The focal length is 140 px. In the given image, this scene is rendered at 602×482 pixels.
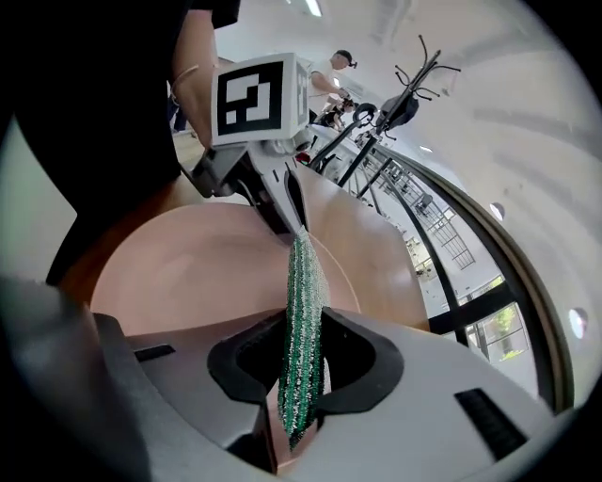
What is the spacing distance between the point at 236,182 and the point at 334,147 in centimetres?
97.4

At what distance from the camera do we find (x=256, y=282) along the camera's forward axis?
5.97 inches

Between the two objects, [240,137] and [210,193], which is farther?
[210,193]

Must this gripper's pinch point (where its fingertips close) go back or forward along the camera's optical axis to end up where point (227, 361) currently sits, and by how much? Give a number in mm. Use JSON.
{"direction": "back", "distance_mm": 64}

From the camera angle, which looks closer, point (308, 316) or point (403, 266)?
point (308, 316)

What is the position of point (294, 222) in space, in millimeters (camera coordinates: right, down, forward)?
(-13, -20, 162)

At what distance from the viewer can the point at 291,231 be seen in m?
0.163

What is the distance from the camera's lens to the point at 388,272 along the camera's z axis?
0.295m

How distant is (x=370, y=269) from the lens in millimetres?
270

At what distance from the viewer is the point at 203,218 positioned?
0.138m

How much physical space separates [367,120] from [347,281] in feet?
3.814

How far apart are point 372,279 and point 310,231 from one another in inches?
6.00

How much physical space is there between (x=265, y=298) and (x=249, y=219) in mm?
95

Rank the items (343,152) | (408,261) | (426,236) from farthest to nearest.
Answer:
(343,152) > (426,236) > (408,261)

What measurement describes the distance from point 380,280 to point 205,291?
0.294 metres

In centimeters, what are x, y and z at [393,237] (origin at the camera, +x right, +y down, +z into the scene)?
(29.6, -0.6, 43.7)

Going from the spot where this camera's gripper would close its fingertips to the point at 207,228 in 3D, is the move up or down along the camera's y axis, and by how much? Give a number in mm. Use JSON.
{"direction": "up", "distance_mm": 66}

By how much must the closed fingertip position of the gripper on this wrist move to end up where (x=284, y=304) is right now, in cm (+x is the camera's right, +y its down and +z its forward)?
(-1.7, 2.0, 4.4)

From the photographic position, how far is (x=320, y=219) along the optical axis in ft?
0.970

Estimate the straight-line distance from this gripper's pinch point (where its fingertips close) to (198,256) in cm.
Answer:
11.9

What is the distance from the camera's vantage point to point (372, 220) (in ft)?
1.415

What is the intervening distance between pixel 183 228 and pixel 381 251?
389 mm

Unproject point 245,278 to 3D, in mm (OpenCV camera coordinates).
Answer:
(-68, 43, 149)

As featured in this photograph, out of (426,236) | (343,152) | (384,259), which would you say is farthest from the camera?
(343,152)

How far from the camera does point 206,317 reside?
0.109 metres

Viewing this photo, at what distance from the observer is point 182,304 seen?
104 millimetres
